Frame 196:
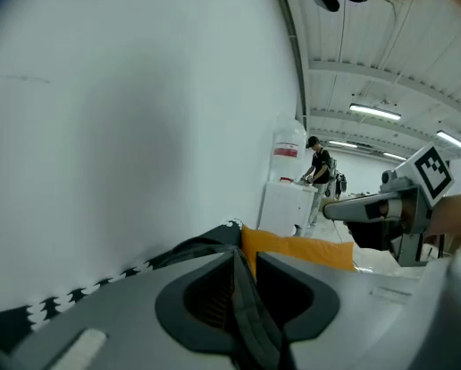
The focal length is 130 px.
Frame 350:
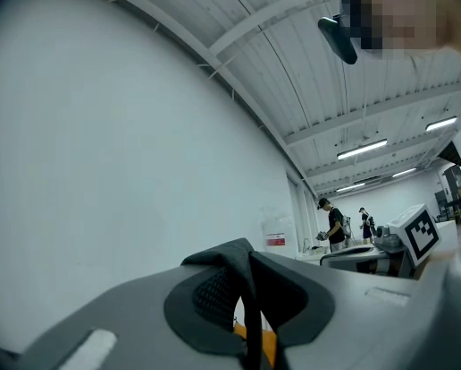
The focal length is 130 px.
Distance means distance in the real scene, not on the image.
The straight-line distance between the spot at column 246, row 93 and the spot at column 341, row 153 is 2.3 meters.
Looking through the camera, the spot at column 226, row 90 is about 1.4 meters away.
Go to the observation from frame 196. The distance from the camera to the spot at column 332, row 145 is 4.6 meters.
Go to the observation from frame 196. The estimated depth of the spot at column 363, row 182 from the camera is 4.1 meters.
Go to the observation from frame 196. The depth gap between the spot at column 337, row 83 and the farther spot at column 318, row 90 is 0.4 meters.
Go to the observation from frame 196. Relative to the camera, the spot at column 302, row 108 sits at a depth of 2.9 meters.
